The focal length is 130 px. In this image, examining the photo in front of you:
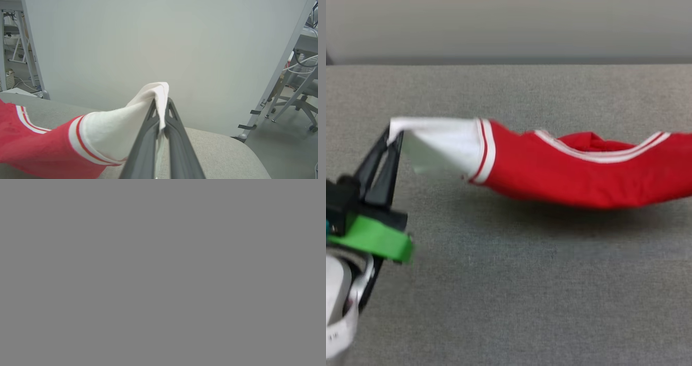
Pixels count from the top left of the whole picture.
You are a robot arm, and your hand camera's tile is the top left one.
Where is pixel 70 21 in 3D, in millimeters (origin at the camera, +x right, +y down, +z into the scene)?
(-411, -316, 577)

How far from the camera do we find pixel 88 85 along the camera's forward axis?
70.8cm

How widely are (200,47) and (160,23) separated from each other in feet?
0.616

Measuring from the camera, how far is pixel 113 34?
0.569 metres

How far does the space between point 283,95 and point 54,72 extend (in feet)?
8.067

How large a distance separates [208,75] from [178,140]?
55.5 cm

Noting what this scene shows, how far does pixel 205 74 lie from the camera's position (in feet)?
1.872

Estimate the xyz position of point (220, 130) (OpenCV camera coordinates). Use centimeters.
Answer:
(32.4, 21.5, 67.6)

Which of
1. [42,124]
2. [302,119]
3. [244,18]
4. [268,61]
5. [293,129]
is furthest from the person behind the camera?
[302,119]

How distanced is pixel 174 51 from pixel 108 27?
0.310 meters

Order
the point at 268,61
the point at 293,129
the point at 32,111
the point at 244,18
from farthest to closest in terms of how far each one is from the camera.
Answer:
the point at 293,129
the point at 268,61
the point at 244,18
the point at 32,111

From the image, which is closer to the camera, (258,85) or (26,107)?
(26,107)

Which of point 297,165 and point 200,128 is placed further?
point 297,165

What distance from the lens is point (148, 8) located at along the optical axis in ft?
1.652

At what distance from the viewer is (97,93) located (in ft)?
2.358

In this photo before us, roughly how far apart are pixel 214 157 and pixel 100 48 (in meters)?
0.633

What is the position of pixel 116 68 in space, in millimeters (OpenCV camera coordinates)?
(-209, -102, 636)

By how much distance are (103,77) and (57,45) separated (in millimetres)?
285

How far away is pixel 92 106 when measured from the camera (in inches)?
29.94

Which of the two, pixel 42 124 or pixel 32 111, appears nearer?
pixel 42 124

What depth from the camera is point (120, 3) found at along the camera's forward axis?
51.1 cm

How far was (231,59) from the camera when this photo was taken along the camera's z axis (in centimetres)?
52.7

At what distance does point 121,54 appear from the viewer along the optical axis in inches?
23.67
